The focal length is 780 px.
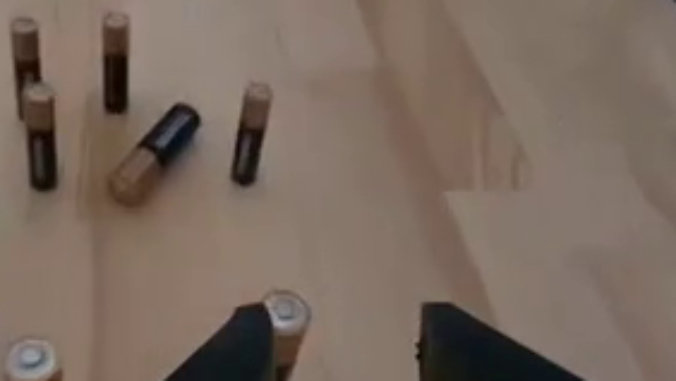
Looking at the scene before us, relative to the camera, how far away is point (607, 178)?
1.152 feet

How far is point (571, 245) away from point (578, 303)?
1.14 inches

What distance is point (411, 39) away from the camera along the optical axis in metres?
0.395

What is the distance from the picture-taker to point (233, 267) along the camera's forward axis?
27.2cm

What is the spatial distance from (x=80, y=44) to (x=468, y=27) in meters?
0.198

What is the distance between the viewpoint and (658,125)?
387 mm

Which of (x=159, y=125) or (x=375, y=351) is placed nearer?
(x=375, y=351)

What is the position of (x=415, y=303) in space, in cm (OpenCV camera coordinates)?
(2.7, 4.0, 27.9)

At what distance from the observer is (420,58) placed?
0.385 metres

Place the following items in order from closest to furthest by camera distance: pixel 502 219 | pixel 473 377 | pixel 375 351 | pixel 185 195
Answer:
1. pixel 473 377
2. pixel 375 351
3. pixel 185 195
4. pixel 502 219

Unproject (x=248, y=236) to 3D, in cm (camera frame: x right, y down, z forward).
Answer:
(-3.3, 1.7, 28.3)

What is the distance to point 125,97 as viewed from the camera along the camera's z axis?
12.23 inches

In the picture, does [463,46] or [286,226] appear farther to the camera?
[463,46]

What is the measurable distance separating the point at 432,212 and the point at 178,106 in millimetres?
109

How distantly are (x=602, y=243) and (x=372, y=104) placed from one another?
11.3cm

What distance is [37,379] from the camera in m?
0.175

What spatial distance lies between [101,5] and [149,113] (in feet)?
0.259

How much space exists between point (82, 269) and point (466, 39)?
23.6 centimetres

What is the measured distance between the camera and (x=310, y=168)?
0.316 meters

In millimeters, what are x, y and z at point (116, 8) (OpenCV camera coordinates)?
(-106, -87, 362)

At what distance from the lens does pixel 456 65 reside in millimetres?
388

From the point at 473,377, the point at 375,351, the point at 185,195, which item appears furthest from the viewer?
the point at 185,195
